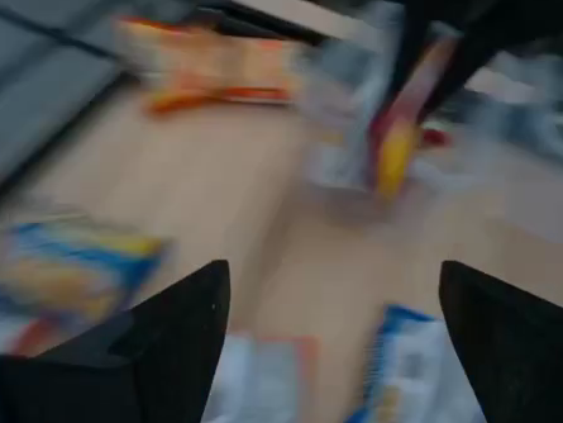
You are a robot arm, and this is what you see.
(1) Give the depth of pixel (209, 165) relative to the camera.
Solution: about 0.502 metres
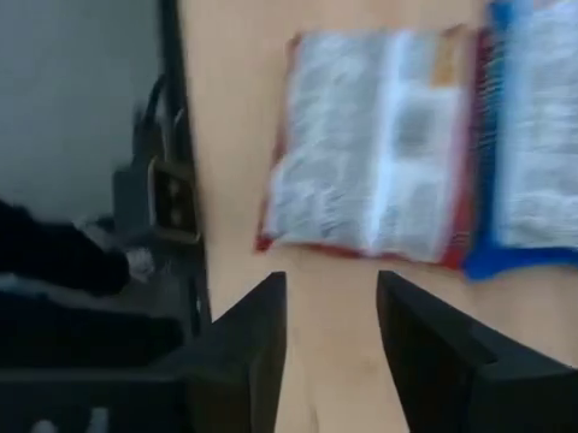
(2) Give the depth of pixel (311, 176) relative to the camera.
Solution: about 0.197 metres
